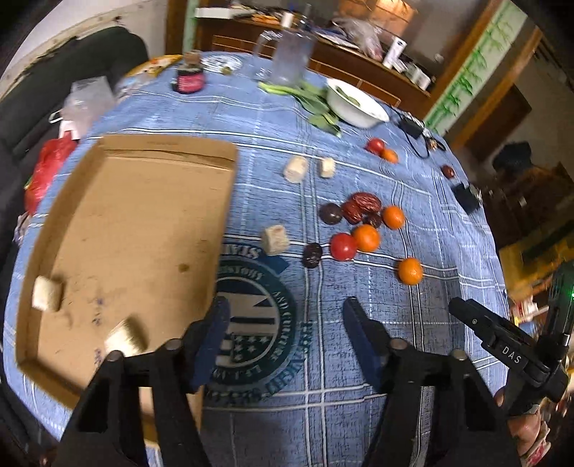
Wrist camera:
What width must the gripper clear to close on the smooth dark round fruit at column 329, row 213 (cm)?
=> 3 cm
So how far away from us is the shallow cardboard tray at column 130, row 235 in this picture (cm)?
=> 19 cm
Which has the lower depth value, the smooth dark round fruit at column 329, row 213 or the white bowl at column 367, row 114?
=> The smooth dark round fruit
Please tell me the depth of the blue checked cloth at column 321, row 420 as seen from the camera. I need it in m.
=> 0.15 m
